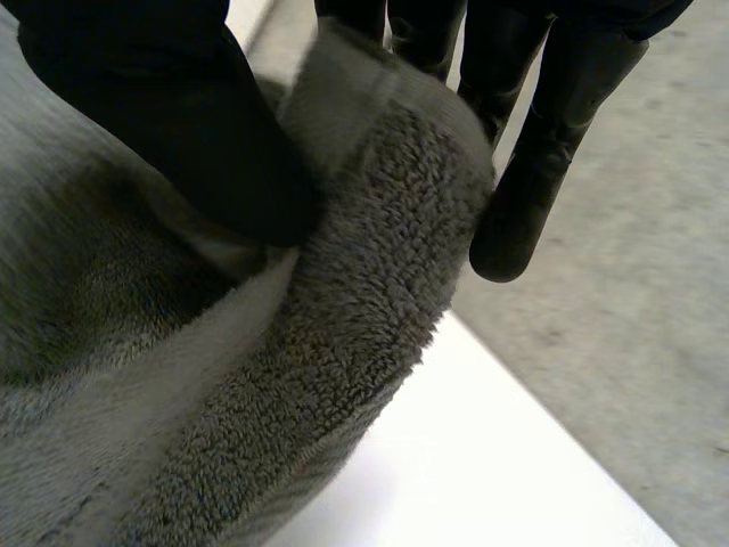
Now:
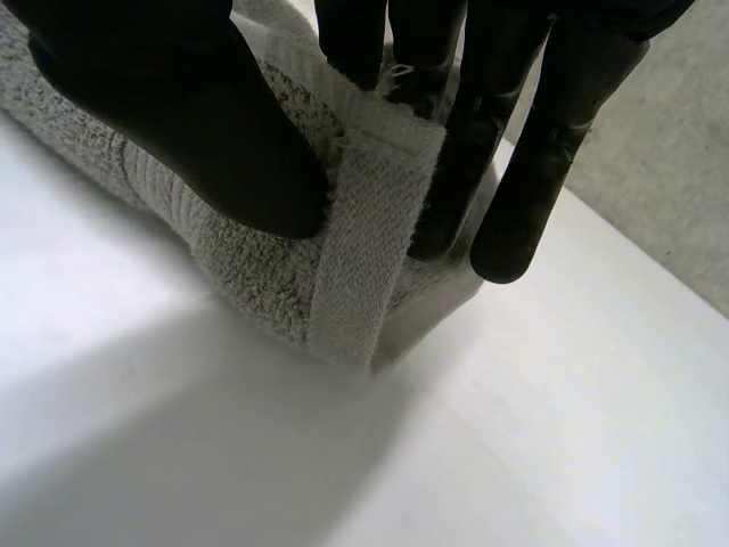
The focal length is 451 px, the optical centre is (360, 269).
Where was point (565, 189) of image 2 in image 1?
[527, 393]
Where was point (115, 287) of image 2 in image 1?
out of view
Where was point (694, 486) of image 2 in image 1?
out of view
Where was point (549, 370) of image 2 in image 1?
out of view
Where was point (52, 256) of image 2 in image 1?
out of view
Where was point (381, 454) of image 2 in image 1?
out of view
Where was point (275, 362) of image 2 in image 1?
out of view
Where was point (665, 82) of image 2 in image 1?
[631, 298]
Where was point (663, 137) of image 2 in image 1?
[631, 354]
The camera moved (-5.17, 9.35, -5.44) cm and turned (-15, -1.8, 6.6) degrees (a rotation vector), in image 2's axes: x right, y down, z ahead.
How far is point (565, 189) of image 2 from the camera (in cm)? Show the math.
Match in image 1: (527, 393)
Lens distortion: small
Corrected for the turn = (527, 393) rotated by (15, 1.8, -6.6) degrees = (544, 253)
Disparity in y = 253 - 189 = 64 px
Pixels from centre = 253 - 269 = -16 px
Depth = (focal length * move down - pixels from centre * move ahead) / disparity = (451 * 9.35 - (-16) * (-5.44)) / 64 = (4216.85 - 87.04) / 64 = 4129.81 / 64 = 64.5 cm
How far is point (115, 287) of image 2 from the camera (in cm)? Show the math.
Match in image 1: out of view, so can't triangulate
Depth by eye: about 15.0 cm
